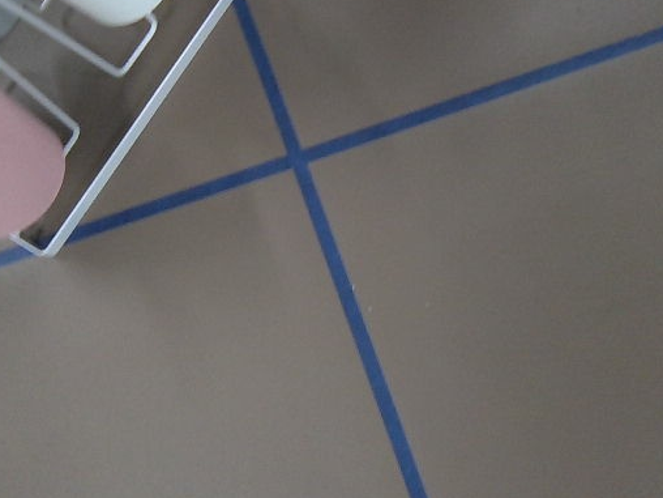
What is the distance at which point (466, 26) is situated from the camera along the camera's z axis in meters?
0.391

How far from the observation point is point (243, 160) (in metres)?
0.384

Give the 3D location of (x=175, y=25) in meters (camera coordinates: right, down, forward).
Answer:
(-0.102, -0.147, 0.391)

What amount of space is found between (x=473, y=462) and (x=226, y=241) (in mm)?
200

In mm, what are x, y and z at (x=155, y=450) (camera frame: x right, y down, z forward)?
(-107, 123, 370)

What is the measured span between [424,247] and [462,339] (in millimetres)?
60

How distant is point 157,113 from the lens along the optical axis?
0.387 m

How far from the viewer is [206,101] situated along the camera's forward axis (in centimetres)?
38.8

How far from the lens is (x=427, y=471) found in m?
0.369

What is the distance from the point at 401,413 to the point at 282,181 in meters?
0.161

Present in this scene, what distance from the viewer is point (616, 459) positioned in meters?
0.370

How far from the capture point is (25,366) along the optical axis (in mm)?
374

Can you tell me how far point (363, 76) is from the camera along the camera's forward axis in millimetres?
389

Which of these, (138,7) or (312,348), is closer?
(138,7)

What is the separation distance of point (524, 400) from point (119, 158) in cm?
29.1

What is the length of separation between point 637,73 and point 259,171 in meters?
0.246

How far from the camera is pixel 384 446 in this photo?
37.0 cm

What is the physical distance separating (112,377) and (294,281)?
12.7cm

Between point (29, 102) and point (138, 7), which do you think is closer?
point (138, 7)

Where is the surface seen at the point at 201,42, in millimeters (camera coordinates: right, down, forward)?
(-85, -135, 390)
